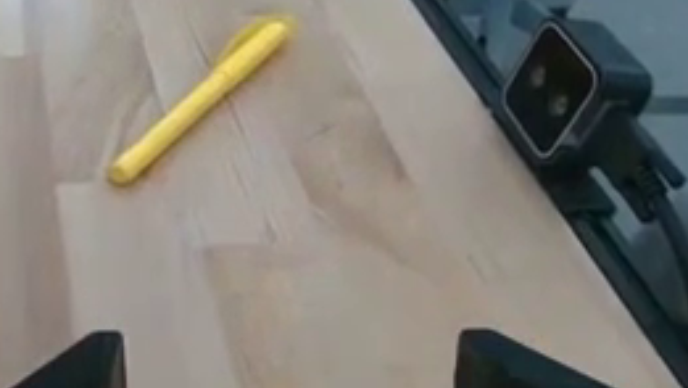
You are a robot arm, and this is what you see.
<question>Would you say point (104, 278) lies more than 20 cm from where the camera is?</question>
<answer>Yes.</answer>
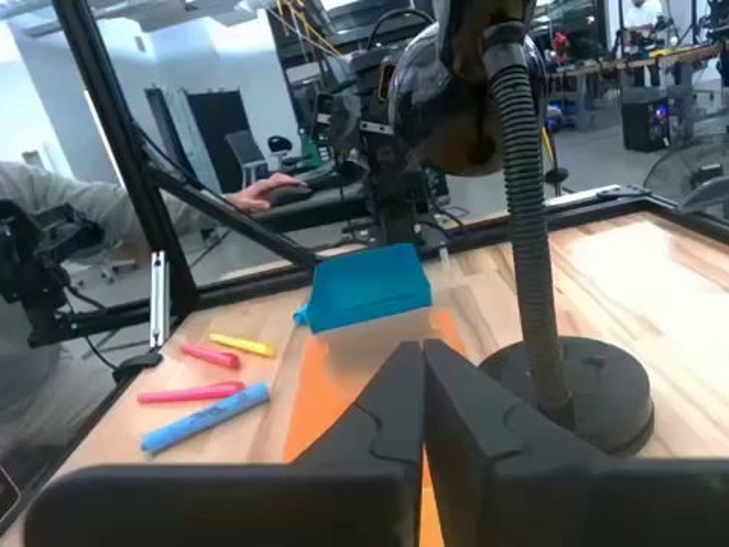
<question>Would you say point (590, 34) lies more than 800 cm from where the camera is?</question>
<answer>No.</answer>
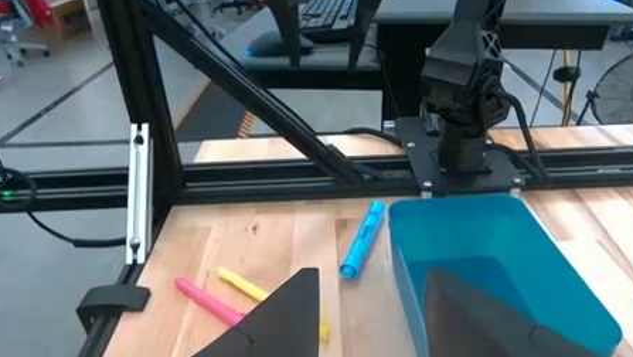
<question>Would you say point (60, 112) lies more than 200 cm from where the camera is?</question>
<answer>Yes.</answer>
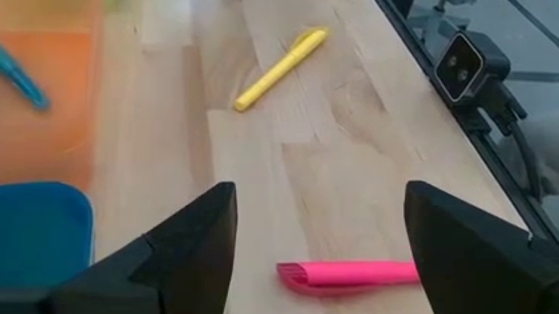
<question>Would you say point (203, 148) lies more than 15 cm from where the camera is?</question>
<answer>Yes.</answer>
